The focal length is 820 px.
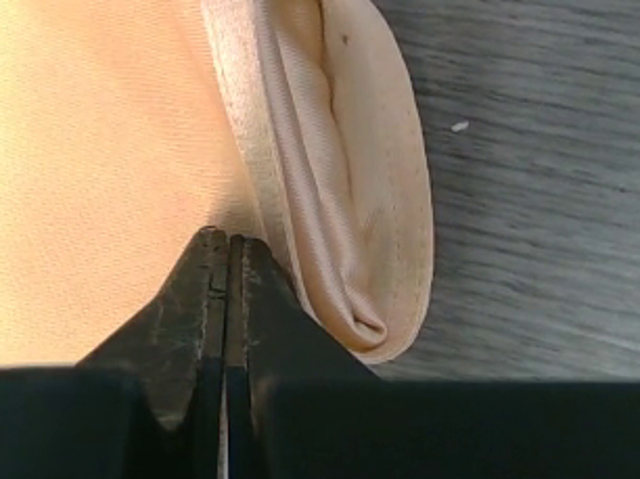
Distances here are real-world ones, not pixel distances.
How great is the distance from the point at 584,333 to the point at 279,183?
6.1 centimetres

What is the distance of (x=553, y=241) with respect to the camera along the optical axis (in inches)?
5.72

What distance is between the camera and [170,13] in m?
0.132

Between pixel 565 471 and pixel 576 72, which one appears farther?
pixel 576 72

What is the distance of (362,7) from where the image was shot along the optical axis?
0.131 meters

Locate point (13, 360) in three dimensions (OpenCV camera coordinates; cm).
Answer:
(-6.1, 2.4, 16.2)

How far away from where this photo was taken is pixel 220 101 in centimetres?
13.4

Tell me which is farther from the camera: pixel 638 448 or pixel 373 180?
pixel 373 180

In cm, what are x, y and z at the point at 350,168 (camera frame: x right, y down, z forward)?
(0.5, -1.2, 13.7)

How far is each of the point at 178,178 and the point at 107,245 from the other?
0.020m

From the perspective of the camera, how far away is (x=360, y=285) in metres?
0.138

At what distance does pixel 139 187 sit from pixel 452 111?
0.188 ft

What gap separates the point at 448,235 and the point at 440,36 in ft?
0.115

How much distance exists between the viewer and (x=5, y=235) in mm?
154

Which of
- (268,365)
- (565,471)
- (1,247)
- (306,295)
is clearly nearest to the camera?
(565,471)

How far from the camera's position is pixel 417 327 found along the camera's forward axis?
5.62 inches

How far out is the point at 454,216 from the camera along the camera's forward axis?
148 millimetres

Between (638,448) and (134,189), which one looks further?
(134,189)

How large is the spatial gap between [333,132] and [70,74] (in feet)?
0.161

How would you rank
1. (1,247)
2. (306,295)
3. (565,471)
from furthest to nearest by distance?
(1,247), (306,295), (565,471)

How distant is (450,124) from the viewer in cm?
14.4

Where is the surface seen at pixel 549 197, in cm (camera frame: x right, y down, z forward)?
(3.9, -0.7, 14.3)

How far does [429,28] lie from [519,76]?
0.056 feet
